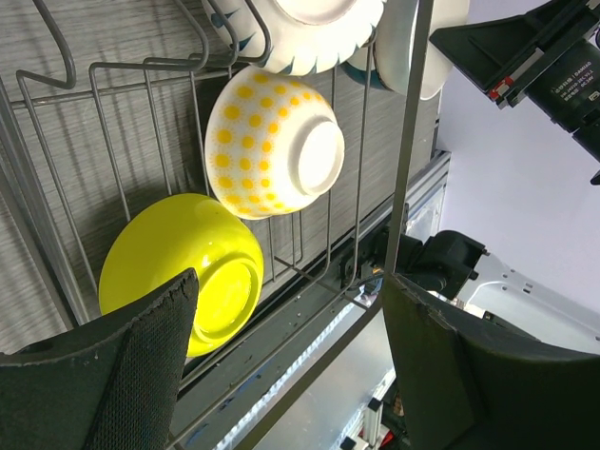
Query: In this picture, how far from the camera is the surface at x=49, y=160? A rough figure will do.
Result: 0.20 meters, roughly.
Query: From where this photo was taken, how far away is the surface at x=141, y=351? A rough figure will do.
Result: 0.09 meters.
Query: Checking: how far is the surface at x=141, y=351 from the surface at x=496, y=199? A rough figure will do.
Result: It's about 0.78 meters.
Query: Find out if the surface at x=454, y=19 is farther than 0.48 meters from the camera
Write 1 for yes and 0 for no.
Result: 0
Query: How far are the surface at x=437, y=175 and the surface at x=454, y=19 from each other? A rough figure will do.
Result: I get 0.41 meters.
